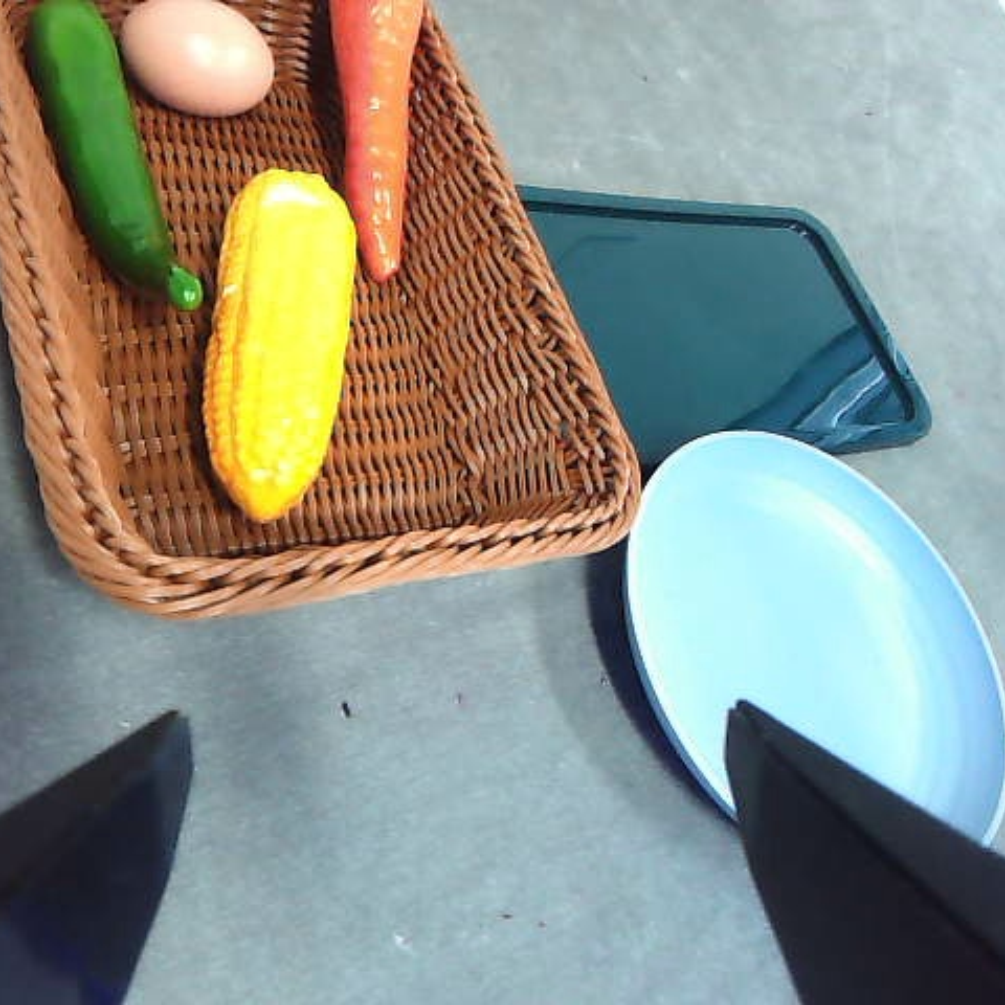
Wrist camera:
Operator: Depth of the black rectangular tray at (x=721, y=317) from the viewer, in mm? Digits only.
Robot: 510
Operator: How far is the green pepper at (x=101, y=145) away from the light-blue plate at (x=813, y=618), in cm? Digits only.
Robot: 35.3
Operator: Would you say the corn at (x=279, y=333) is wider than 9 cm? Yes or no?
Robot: no
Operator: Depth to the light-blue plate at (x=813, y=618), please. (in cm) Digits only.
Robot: 43.7
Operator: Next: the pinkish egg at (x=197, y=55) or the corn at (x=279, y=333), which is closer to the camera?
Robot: corn
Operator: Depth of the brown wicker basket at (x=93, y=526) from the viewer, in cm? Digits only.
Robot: 24.3
